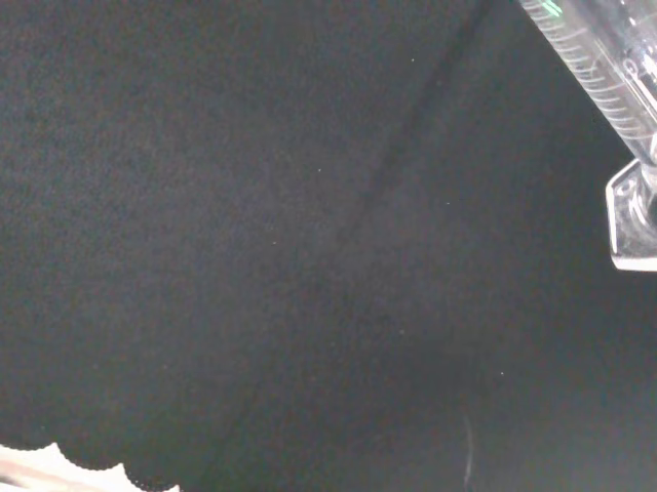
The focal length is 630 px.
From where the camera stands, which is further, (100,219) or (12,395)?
(12,395)

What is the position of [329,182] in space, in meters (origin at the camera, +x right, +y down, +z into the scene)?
(-0.001, -0.032, 0.310)

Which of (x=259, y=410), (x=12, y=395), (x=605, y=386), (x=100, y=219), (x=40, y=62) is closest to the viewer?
(x=40, y=62)

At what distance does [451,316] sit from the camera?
0.353 meters

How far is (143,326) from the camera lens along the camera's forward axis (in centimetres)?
31.7

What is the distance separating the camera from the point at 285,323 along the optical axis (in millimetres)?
333

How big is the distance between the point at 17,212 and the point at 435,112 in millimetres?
200

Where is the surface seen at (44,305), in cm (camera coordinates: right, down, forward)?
(-13.7, 2.8, 30.3)

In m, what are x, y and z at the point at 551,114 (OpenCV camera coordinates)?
(0.112, -0.067, 0.320)

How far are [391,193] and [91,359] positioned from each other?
17.3cm

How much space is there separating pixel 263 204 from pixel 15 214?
111 mm

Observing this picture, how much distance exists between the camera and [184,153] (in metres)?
0.290

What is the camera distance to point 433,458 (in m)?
0.387

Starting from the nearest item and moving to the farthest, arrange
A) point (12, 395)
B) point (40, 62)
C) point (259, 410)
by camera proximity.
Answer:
point (40, 62), point (12, 395), point (259, 410)

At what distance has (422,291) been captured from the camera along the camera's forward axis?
0.343 m

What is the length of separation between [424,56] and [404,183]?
0.203ft

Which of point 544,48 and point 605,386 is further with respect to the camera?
point 605,386

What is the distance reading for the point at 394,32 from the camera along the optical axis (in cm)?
29.0

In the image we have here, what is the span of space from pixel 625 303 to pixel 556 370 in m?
0.056

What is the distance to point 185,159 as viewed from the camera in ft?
0.957

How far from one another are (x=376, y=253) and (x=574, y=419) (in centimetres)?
18.1

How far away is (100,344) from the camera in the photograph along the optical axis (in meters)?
0.316

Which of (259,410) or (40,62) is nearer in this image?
(40,62)
